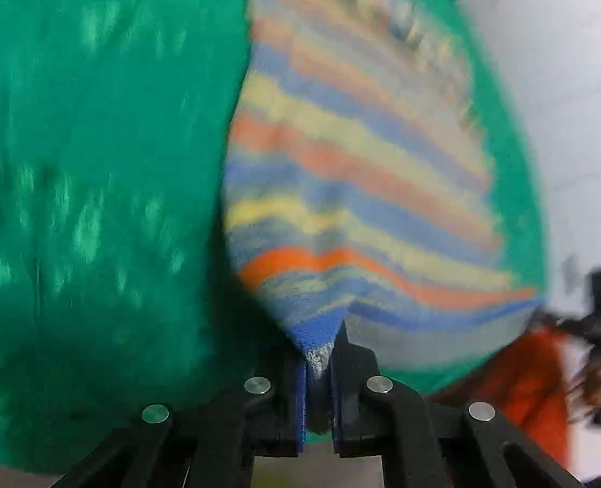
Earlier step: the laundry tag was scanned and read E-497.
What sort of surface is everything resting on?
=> A green cloth, possibly a bedspread.
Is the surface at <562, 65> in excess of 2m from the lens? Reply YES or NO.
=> NO
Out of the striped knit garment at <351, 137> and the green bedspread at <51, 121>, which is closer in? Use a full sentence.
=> The striped knit garment at <351, 137> and the green bedspread at <51, 121> differ in depth, and the closer of them is the green bedspread.
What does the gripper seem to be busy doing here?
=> It seems to be gripping and handling a striped piece of fabric, perhaps to fold or spread it.
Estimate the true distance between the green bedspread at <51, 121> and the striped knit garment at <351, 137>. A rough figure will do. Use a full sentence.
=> As the crow flies, the green bedspread at <51, 121> to the striped knit garment at <351, 137> is 0.19m.
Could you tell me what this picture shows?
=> A dark gripper pinches the edge of a soft fabric item striped in blue, orange, yellow and grey over a green cloth, with blurry reddish-orange and dark shapes at the right.
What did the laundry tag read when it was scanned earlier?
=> The laundry tag read E-497.
